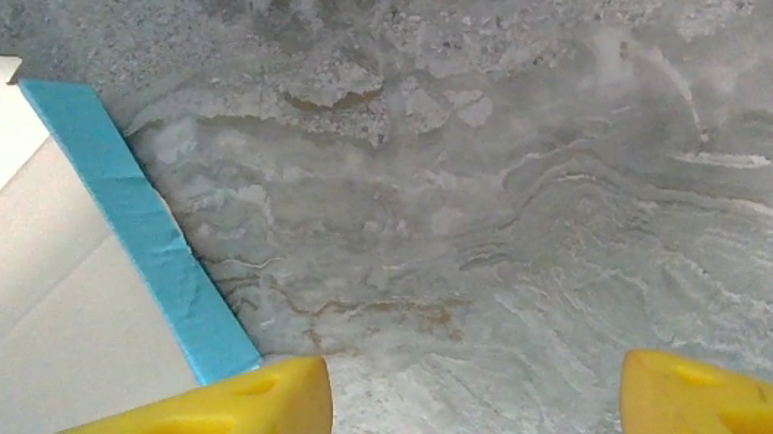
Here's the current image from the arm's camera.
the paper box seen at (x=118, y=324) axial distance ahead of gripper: 119 mm
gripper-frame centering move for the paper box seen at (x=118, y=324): left: 149 mm / down: 91 mm
